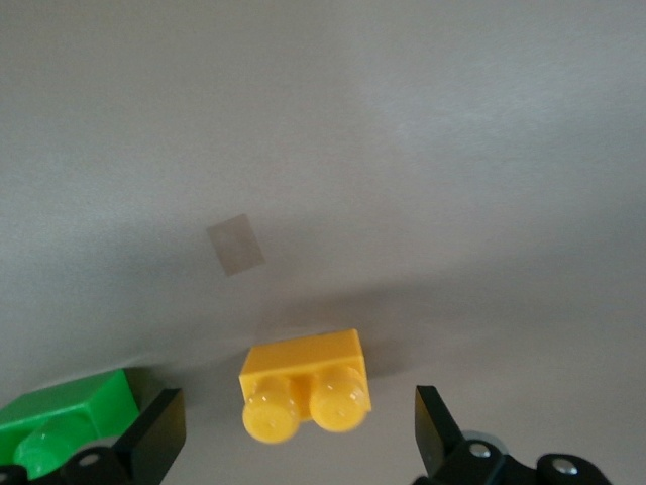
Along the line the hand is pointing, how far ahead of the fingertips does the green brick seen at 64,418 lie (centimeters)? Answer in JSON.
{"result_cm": 2.6}
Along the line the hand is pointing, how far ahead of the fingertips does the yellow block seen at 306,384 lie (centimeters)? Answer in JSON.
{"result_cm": 3.2}
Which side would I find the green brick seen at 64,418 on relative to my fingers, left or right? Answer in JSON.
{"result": "left"}
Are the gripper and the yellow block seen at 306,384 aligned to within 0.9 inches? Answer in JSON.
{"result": true}
